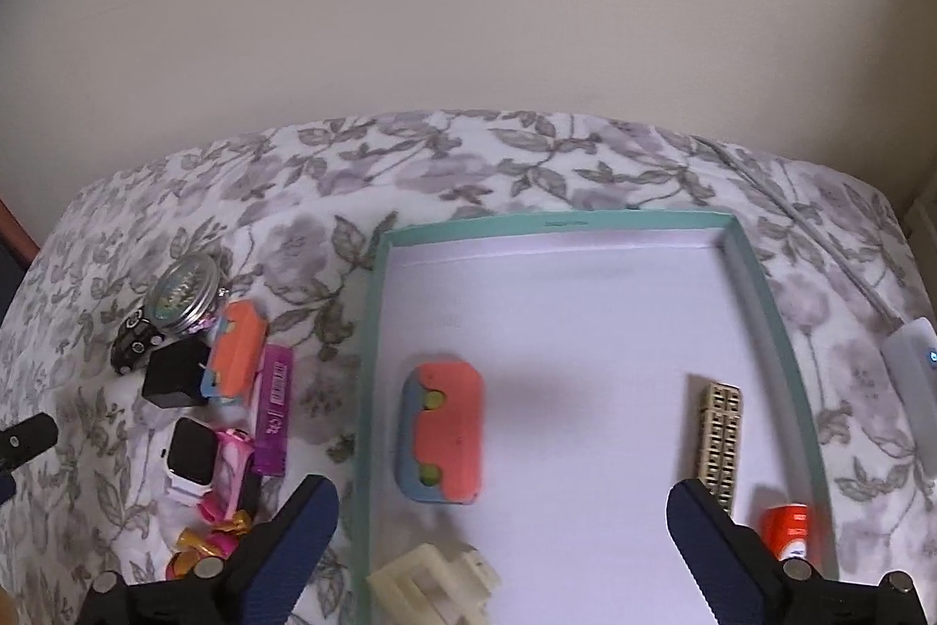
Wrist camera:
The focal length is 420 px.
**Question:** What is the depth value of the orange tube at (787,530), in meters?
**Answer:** 0.160 m

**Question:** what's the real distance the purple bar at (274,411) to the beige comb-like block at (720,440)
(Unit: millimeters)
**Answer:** 242 mm

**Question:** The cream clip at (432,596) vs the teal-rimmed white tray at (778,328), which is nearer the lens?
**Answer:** The cream clip

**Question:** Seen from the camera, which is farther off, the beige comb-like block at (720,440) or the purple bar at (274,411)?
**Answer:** The purple bar

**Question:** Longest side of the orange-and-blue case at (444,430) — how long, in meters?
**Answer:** 0.071 m

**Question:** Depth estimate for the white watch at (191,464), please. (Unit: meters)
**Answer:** 0.184 m

